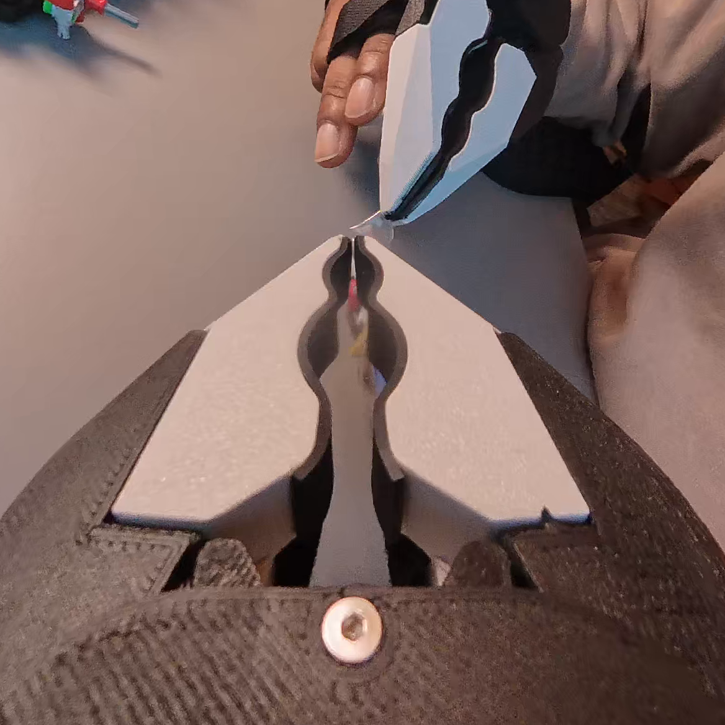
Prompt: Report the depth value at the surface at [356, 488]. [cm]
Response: 20.6 centimeters.

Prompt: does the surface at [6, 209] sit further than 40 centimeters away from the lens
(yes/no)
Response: No.

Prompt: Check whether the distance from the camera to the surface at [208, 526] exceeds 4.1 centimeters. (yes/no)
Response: Yes.

